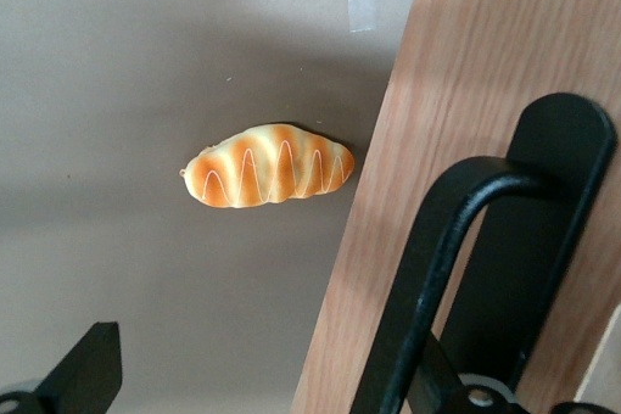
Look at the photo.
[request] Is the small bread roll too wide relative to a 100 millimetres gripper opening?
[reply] no
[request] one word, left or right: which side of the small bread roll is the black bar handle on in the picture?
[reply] right
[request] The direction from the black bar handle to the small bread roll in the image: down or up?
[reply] up
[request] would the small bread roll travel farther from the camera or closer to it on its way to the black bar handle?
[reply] closer
